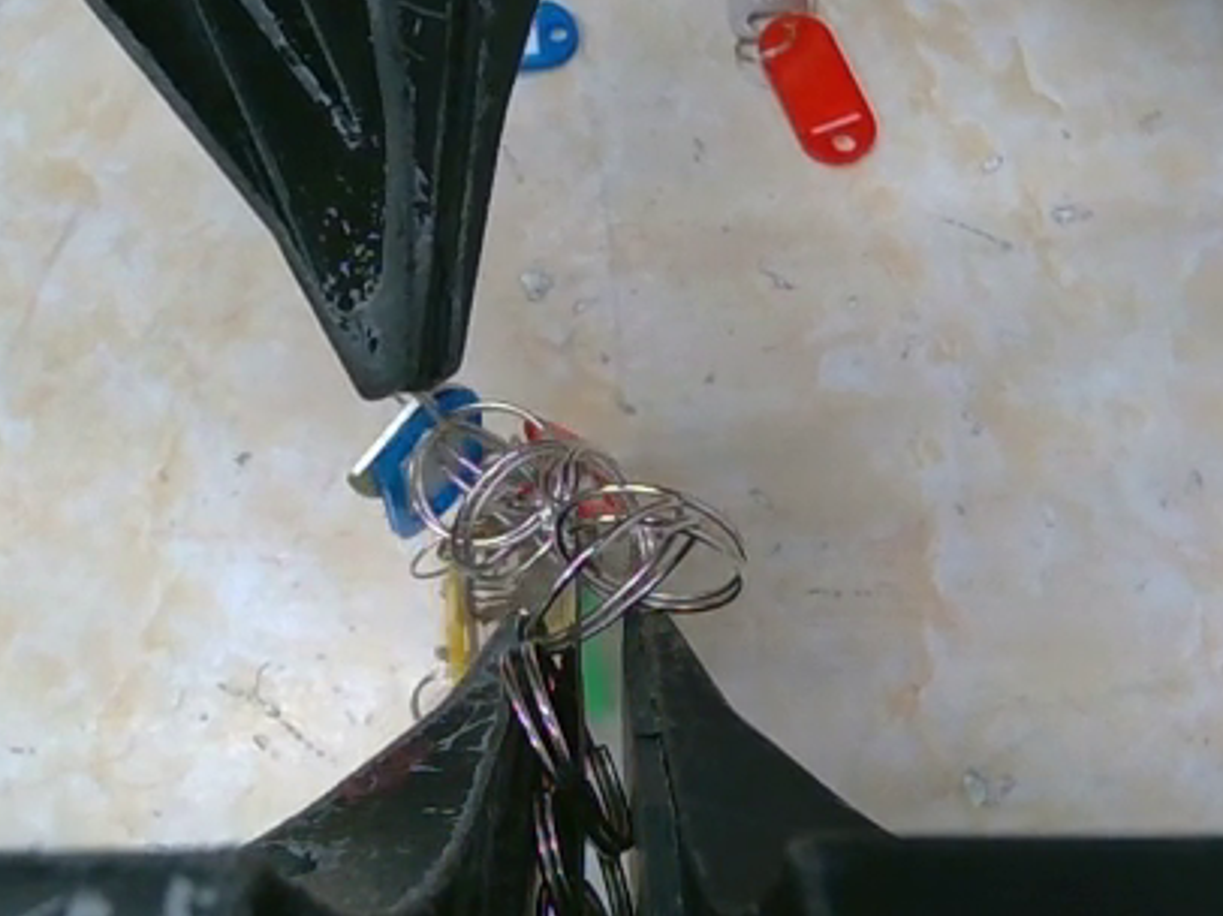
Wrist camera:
If you faced the camera, which of your ears, right or left, would be nearer to the red-tagged key near (829, 116)?
A) right B) left
Answer: B)
In a 1x2 grid whose cells are indexed by decreasing x, which cell contains the red-tagged key near (829, 116), column 1 or column 0?
A) column 0 B) column 1
Answer: A)
